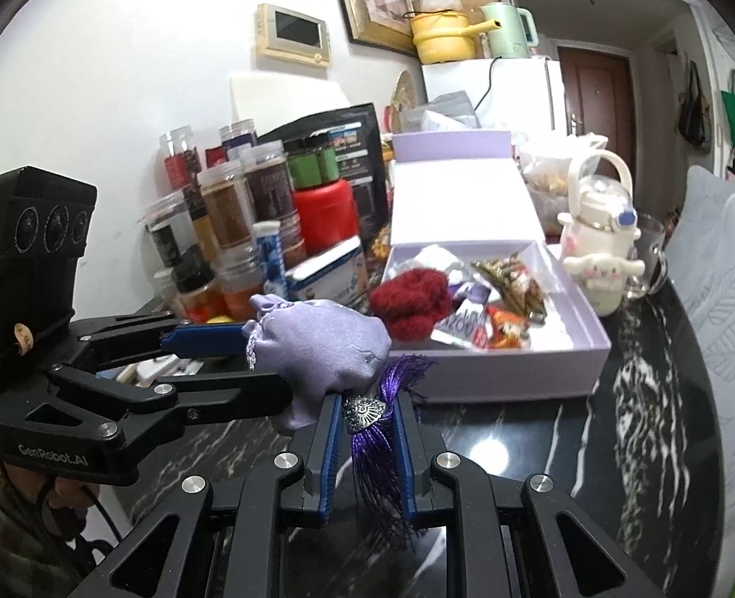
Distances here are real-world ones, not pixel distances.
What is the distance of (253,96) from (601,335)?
0.68 m

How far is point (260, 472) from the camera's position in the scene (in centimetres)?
6.9

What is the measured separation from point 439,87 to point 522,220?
0.84 metres

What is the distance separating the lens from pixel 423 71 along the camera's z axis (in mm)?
906

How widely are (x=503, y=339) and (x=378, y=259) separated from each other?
0.29 meters

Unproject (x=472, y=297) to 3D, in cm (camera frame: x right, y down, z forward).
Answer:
(10.7, -0.2, 30.3)

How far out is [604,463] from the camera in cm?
16.6

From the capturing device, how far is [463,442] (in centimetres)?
22.3

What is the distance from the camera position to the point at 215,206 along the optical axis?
331 mm

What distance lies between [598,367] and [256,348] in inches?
10.54

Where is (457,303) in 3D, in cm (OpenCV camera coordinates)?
(9.4, 0.4, 31.4)

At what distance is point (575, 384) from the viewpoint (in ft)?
0.73

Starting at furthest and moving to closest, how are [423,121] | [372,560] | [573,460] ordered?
[423,121], [573,460], [372,560]

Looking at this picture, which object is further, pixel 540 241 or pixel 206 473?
pixel 540 241

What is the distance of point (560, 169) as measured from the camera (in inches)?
17.03

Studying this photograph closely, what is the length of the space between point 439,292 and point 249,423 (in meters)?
0.23

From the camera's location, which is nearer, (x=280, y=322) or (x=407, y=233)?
(x=280, y=322)

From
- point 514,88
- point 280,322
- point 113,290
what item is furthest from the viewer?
point 514,88

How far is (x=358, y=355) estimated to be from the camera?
118mm

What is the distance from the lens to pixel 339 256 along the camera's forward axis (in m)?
0.39

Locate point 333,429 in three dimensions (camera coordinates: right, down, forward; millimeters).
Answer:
(-11, 41, 91)

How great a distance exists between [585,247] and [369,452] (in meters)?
0.31

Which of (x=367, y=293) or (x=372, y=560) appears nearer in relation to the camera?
(x=372, y=560)
